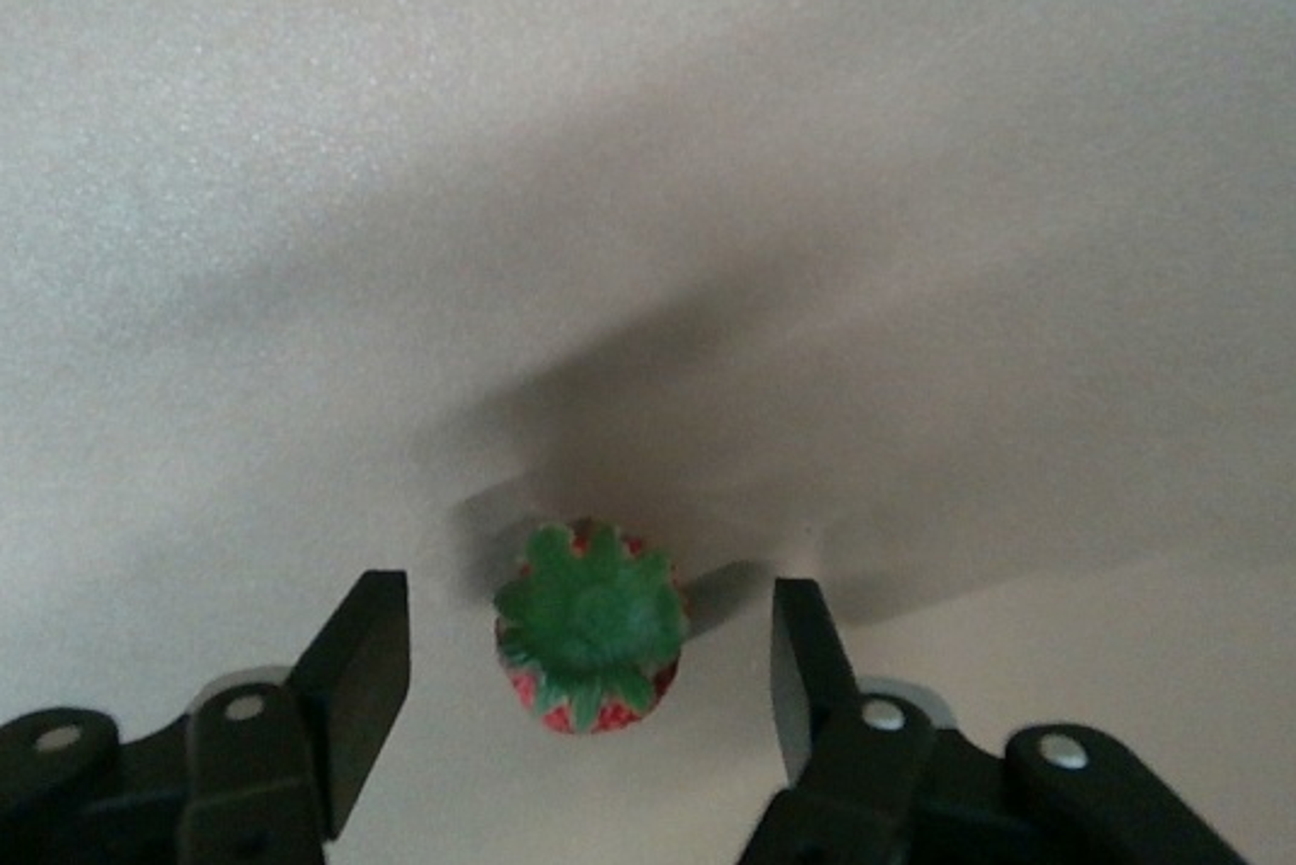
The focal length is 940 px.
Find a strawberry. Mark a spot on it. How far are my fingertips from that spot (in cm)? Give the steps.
Where the fingertips would meet: pixel (588, 653), depth ≈ 16.4 cm
Strawberry: pixel (594, 616), depth ≈ 14.0 cm
Forward = object depth - fingertip depth = 14.0 - 16.4 = -2.4 cm
Right of the fingertips ≈ 0.2 cm
Down from the fingertips ≈ -1.5 cm
Straight-line distance = √(forward² + right² + down²) = √((-2.4)² + 0.2² + (-1.5)²) = 2.8 cm
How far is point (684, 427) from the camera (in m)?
0.152
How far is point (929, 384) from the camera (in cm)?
14.6
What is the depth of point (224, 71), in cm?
13.9
